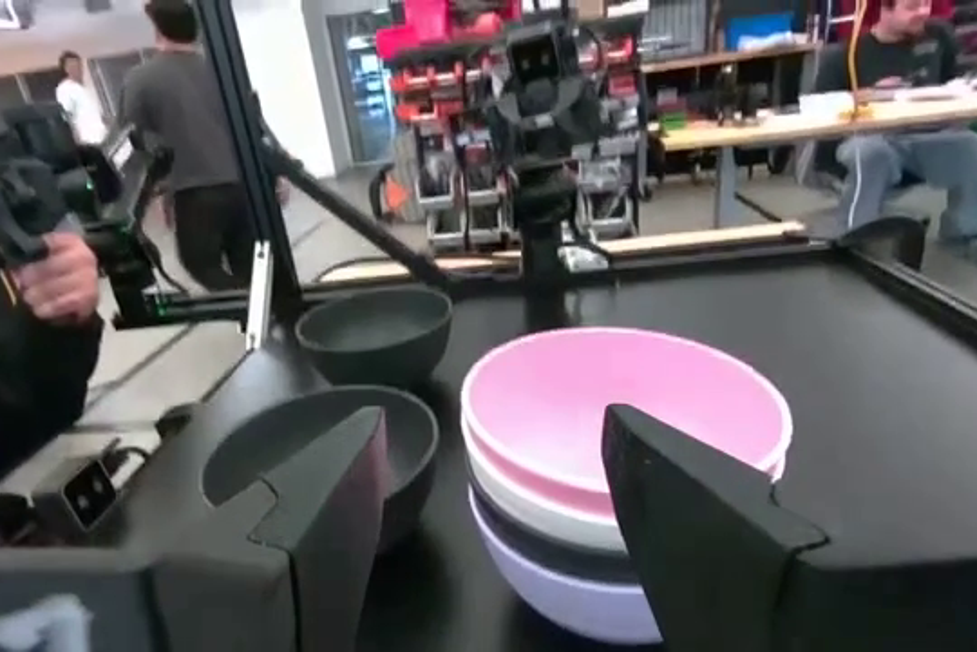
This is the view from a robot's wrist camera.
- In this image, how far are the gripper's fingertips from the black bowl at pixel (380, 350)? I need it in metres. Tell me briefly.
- About 0.386 metres from the black bowl at pixel (380, 350).
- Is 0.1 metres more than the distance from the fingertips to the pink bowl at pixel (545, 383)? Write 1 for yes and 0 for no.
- 0
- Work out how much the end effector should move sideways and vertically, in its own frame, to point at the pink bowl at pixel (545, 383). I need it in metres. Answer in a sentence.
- In gripper coordinates, pointing the fingers straight at the pink bowl at pixel (545, 383) calls for a shift of 0.052 metres right and 0.093 metres down.
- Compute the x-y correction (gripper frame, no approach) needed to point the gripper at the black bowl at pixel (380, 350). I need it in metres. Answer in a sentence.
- To center the black bowl at pixel (380, 350) on the tool axis, the gripper moves 0.059 metres left and 0.132 metres down.
